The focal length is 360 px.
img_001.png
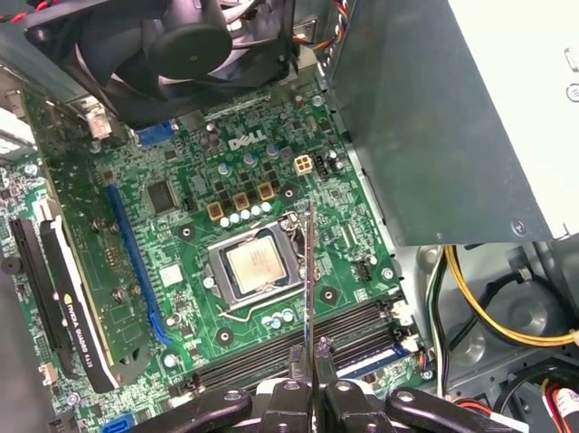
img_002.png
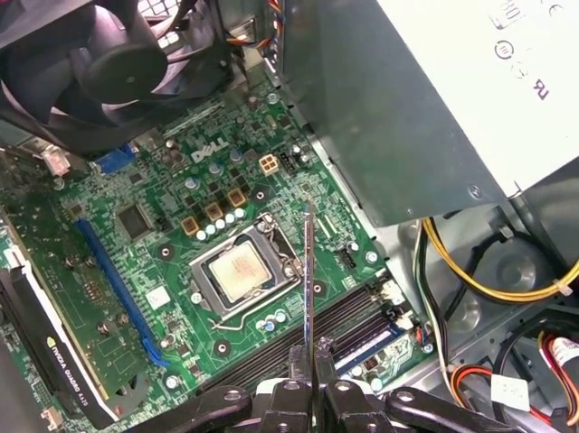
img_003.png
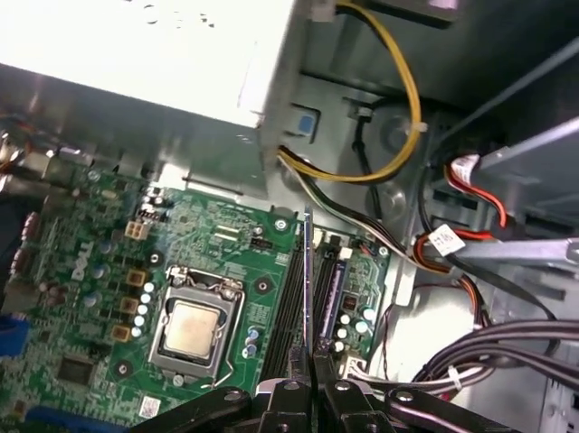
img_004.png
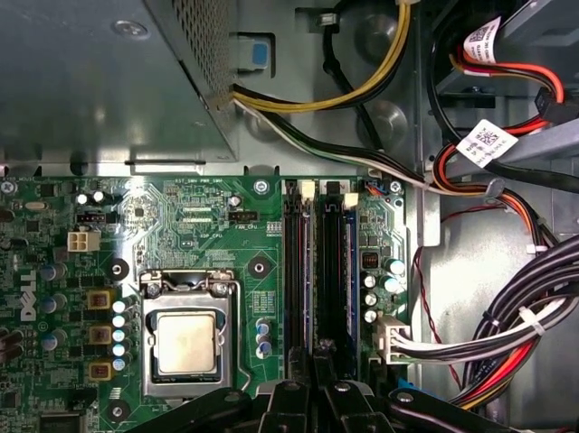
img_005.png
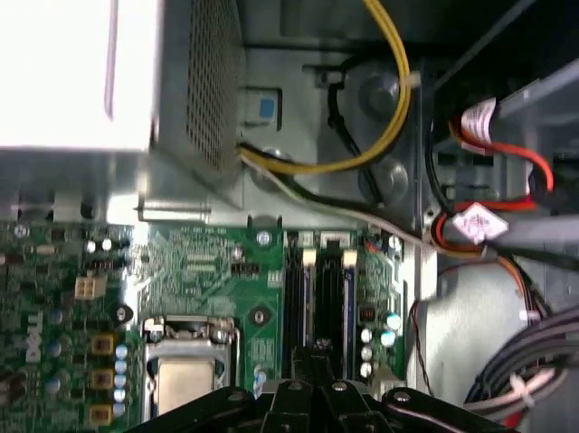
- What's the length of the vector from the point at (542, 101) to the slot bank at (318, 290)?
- about 12.8cm
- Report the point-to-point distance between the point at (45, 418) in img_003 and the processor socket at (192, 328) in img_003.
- about 10.3cm
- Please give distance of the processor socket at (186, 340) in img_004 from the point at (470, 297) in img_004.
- about 16.4cm
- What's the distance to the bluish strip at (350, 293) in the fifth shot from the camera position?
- about 18.3cm
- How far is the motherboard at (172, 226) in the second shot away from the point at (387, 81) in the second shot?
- about 17.0cm
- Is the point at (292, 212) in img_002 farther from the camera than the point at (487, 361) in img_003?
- yes
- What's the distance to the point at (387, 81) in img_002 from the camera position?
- about 13.6cm
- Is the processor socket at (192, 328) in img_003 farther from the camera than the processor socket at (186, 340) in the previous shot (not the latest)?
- yes
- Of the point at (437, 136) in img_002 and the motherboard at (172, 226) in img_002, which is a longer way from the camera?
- the motherboard at (172, 226) in img_002
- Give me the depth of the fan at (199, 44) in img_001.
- about 15.0cm
